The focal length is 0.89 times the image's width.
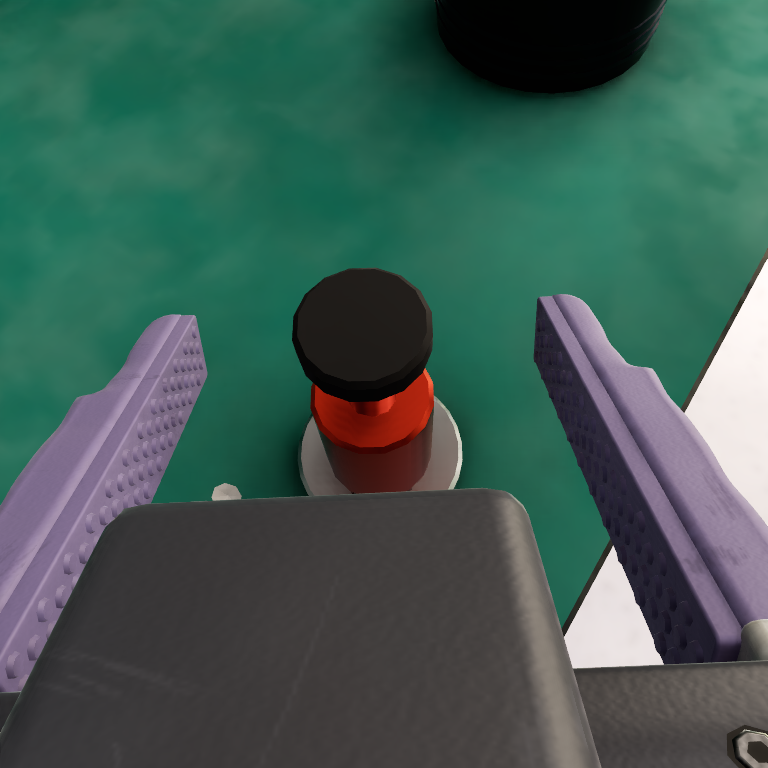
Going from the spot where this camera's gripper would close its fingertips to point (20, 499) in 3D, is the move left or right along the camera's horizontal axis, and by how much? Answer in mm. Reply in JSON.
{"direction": "left", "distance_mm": 51}

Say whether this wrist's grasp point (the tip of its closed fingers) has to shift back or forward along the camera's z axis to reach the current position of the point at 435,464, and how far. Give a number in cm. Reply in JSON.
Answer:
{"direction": "forward", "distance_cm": 2.8}

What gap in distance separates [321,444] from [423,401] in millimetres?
49

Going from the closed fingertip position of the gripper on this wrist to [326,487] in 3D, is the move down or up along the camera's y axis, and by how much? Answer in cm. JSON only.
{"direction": "down", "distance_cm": 4.1}

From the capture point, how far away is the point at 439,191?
9.71 inches

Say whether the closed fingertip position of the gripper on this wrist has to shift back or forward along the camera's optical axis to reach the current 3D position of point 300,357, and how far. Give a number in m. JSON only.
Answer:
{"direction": "back", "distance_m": 0.036}

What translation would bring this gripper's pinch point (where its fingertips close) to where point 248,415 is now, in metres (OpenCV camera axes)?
(-0.038, 0.021, 0.044)

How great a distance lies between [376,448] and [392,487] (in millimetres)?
29

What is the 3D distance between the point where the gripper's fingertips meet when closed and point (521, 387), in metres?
0.07

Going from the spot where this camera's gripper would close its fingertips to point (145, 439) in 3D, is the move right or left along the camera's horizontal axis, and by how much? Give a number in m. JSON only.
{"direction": "left", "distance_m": 0.040}

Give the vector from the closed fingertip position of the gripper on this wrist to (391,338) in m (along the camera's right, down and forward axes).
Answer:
(0.005, 0.003, -0.036)

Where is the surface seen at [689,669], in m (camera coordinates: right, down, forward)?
(0.027, 0.025, 0.061)

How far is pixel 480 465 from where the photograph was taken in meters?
0.20

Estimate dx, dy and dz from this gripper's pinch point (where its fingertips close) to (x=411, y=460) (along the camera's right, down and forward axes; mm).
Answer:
(11, 31, 4)

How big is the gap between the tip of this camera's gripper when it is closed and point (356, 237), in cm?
8.2

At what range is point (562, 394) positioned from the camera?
0.463 ft

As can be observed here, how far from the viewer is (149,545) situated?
4.7cm

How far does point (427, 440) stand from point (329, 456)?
26mm

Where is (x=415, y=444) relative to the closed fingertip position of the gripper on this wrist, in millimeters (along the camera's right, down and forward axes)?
(11, 26, -3)

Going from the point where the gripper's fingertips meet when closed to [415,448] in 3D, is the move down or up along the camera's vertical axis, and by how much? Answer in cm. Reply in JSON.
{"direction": "down", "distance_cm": 2.7}
